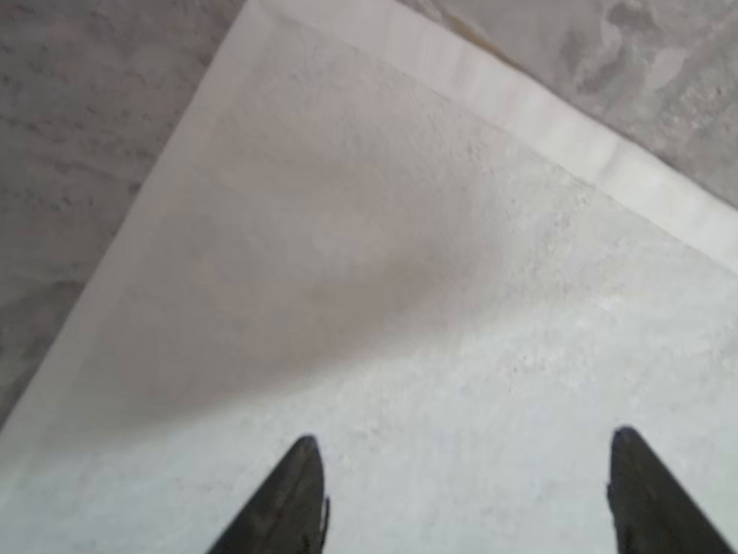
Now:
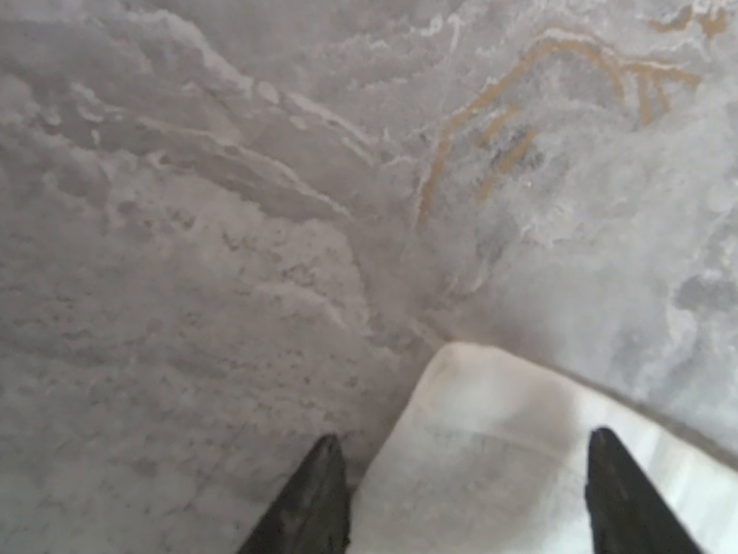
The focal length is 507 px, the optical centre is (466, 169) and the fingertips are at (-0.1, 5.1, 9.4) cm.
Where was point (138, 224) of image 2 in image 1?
out of view
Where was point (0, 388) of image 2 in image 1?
out of view
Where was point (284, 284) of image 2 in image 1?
out of view
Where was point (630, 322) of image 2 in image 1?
[574, 26]
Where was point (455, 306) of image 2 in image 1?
out of view
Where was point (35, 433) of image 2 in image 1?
[126, 18]
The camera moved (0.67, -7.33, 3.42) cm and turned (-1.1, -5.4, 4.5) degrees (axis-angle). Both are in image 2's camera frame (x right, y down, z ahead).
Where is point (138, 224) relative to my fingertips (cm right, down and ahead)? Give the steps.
In image 1: out of view, so can't triangulate
Depth ≈ 9.2 cm
Right of the camera = (x - centre x) * depth / focal length = (138 - 466) * 9.2 / 507 = -6.0 cm
Down from the camera = (y - centre y) * depth / focal length = (224 - 169) * 9.2 / 507 = 1.0 cm
From the fingertips = (right, down, depth) - fingertips = (-6.0, 1.0, 9.2) - (-0.1, 5.1, 9.4) = (-5.9, -4.1, -0.2) cm
Would closing now pinch that exact spot? no
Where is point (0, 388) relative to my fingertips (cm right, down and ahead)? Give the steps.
In image 1: out of view, so can't triangulate
Depth ≈ 8.9 cm
Right of the camera ≈ -8.2 cm
Down from the camera ≈ 3.6 cm
From the fingertips = (right, down, depth) - fingertips = (-8.2, 3.6, 8.9) - (-0.1, 5.1, 9.4) = (-8.1, -1.5, -0.5) cm
Would closing now pinch that exact spot? no
